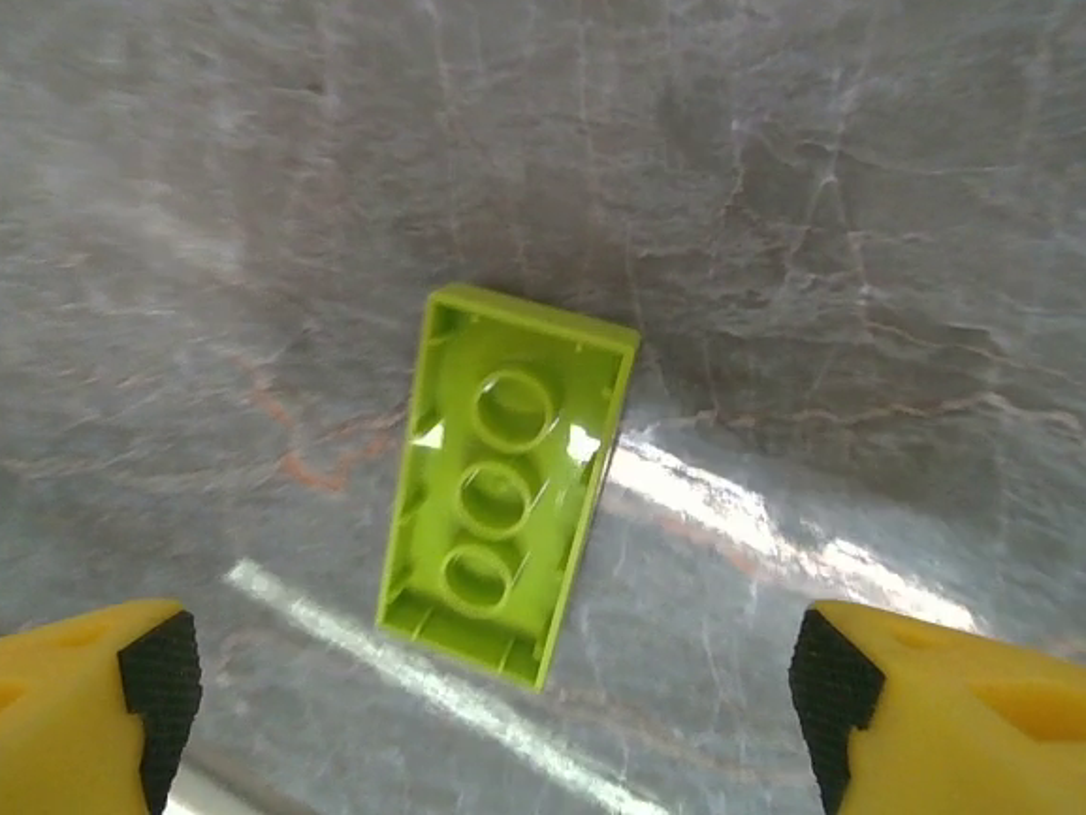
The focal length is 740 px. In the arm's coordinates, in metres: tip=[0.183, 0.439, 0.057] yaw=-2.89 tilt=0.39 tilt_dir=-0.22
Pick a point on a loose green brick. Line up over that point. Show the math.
Loose green brick: at (501, 482)
Going straight down, the gripper lands at: (556, 525)
Error right in the picture ≈ -0.010 m
Error up in the picture ≈ 0.006 m
Picture right, in the arm's axes = (cos(yaw), sin(yaw)) = (cos(-2.89), sin(-2.89)) = (-0.969, -0.249)
Picture up, in the arm's axes = (-sin(yaw), cos(yaw)) = (0.249, -0.969)
Move = error right × picture right + error up × picture up = -0.010 × (-0.969, -0.249) + 0.006 × (0.249, -0.969) = (0.011, -0.003) m
New position = tip + move = (0.183, 0.439) + (0.011, -0.003) = (0.194, 0.436) m
Distance to move = √(0.011² + (-0.003)²) = 0.011 m
Already lined up (within 0.02 m)? 0.011 < 0.02, so yes
